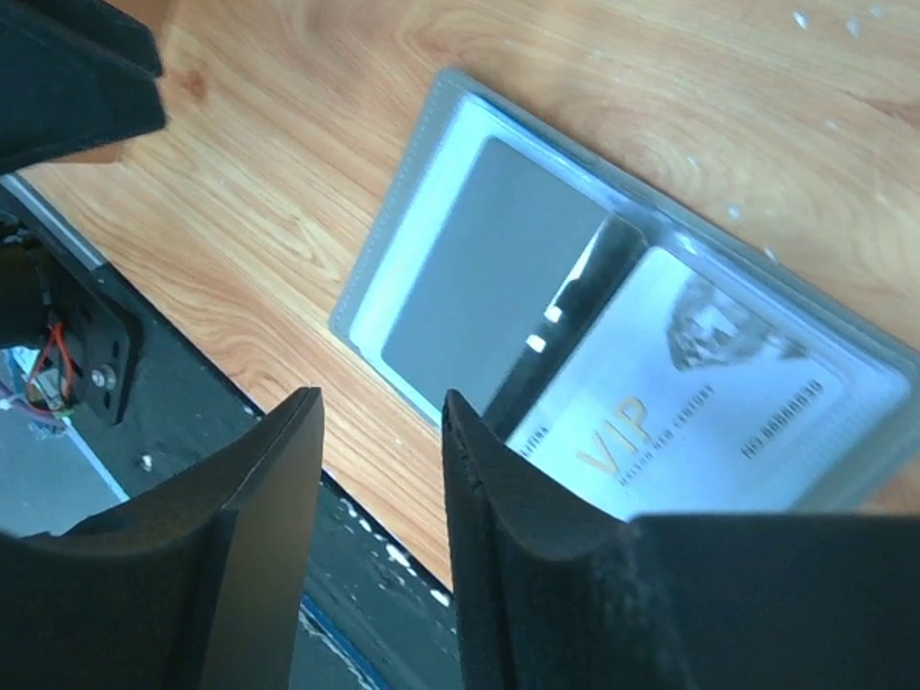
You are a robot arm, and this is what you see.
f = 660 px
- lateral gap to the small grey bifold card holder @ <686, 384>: Right: 7.8 cm.
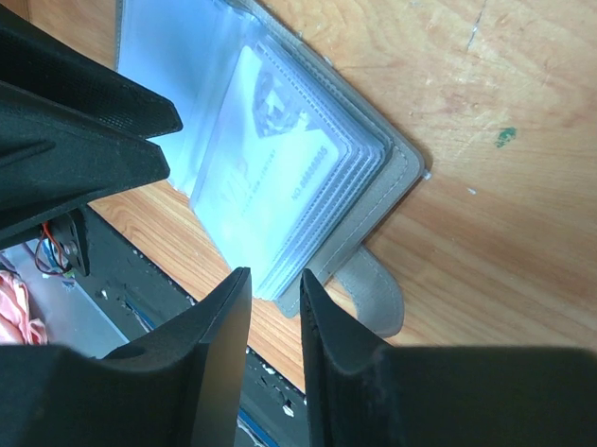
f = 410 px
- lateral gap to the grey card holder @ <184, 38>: Left: 3.5 cm.
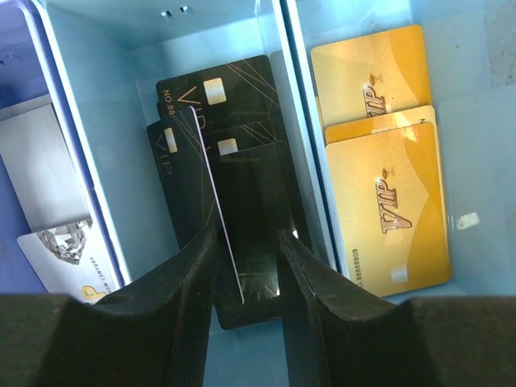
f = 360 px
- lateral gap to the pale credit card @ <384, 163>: Right: 6.7 cm.
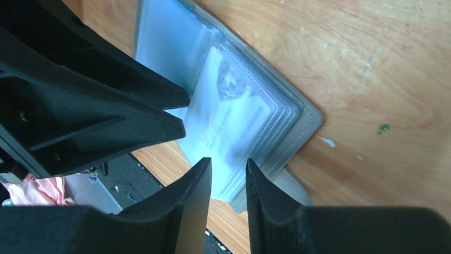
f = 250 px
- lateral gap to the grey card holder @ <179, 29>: Left: 3.1 cm.
